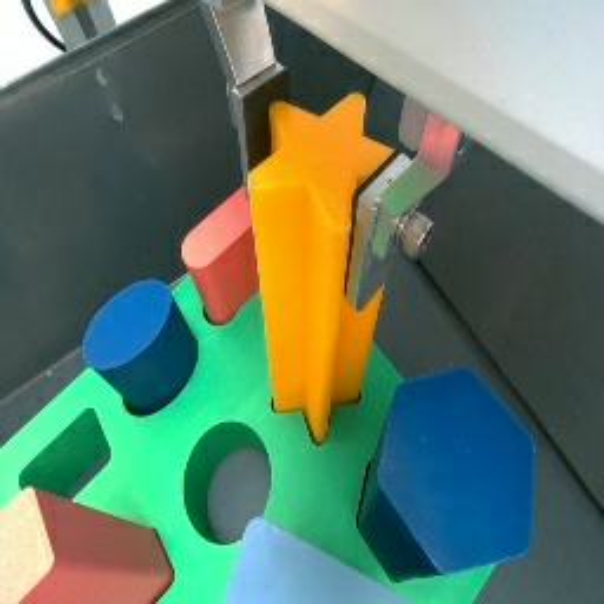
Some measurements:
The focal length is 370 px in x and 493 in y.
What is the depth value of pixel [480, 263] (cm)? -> Approximately 28.2 cm.
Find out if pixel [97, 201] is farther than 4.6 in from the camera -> Yes.
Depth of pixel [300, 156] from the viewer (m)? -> Approximately 0.124 m.
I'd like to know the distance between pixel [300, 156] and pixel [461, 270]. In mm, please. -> Approximately 214 mm.
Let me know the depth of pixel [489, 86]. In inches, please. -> Approximately 2.5 in.
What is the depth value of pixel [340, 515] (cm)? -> Approximately 20.4 cm.
